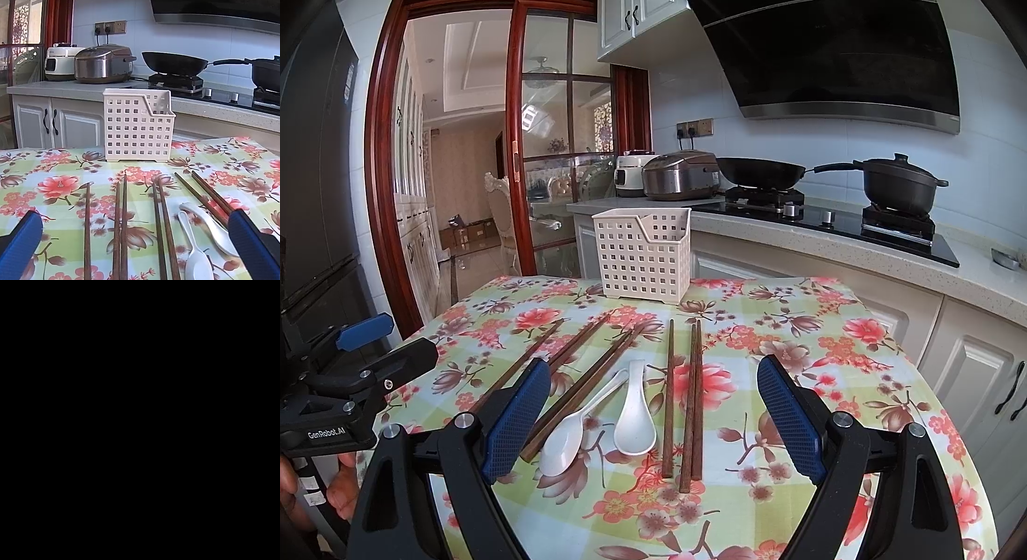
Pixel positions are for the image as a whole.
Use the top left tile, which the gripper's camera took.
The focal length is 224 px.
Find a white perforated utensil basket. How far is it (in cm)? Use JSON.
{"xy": [138, 130], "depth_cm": 45.4}
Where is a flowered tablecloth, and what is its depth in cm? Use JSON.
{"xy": [27, 187], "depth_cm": 36.5}
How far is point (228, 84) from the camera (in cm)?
113.8
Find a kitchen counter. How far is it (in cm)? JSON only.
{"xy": [246, 114], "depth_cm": 61.5}
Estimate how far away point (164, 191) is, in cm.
38.0
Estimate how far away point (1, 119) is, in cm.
132.8
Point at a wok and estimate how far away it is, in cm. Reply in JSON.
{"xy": [175, 63], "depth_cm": 86.3}
